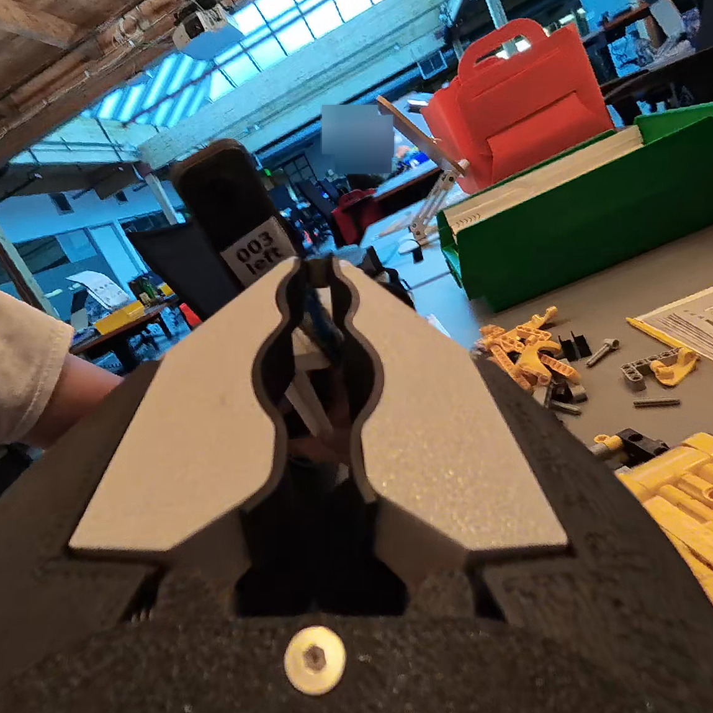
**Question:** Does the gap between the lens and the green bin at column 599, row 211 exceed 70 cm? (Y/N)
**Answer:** N

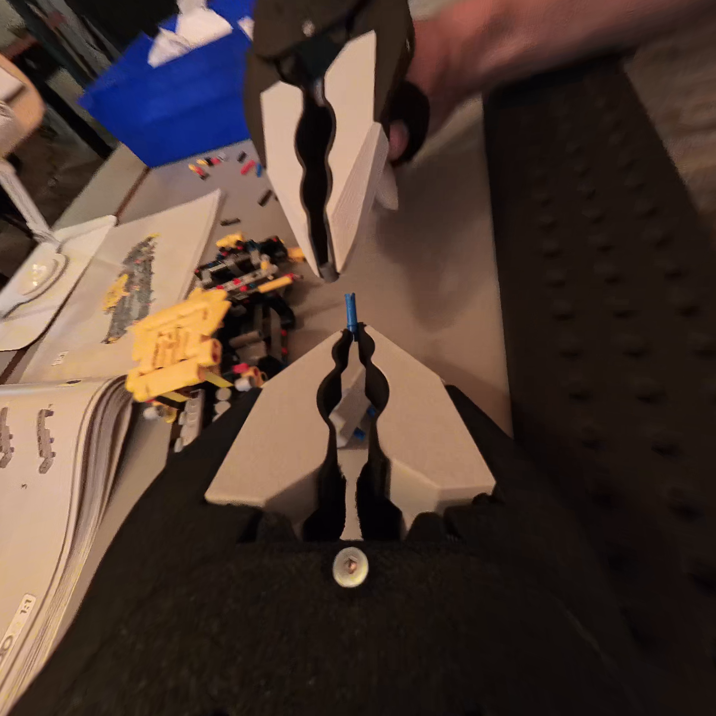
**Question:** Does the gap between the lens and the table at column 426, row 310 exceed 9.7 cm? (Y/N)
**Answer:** Y

